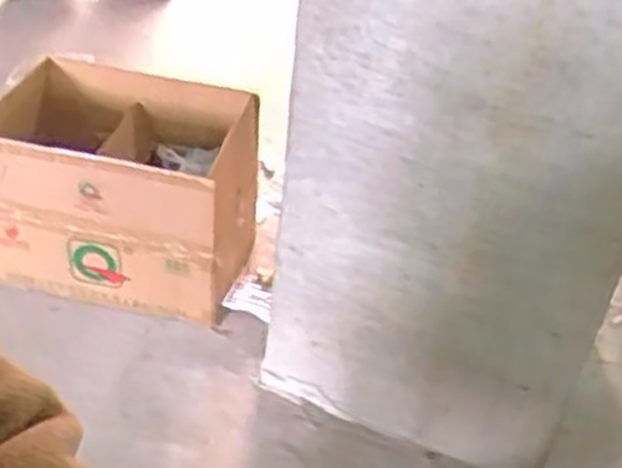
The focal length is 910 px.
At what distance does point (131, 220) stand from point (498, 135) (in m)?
0.612

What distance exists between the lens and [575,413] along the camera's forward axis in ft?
4.766

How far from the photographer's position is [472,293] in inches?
44.50

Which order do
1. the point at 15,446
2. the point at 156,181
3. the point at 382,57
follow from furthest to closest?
the point at 156,181 → the point at 382,57 → the point at 15,446

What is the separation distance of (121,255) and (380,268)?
0.462 metres

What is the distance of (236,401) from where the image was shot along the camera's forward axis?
4.417 feet

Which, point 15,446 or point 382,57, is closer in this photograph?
point 15,446

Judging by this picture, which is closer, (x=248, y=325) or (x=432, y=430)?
(x=432, y=430)

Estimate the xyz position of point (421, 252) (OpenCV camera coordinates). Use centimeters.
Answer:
(13.8, 2.3, 113.7)

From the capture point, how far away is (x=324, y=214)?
1.174 meters

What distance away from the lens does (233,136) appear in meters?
1.531

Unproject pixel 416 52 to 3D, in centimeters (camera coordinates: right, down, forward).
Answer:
(11.2, -19.2, 97.2)

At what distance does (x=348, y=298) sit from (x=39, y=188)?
0.513 metres

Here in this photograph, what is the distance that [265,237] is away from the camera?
1711 mm

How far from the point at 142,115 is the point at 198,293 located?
0.340m

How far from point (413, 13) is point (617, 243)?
346 mm

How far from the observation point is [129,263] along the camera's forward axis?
1.438 m

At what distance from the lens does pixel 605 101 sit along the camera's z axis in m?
0.916

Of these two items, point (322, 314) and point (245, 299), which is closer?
point (322, 314)

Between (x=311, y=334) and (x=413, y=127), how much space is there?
0.387 metres

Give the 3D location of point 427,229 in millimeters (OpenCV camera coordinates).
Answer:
(143, -5, 1116)

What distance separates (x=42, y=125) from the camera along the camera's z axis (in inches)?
64.87

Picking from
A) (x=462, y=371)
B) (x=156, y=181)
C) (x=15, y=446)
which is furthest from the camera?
(x=156, y=181)
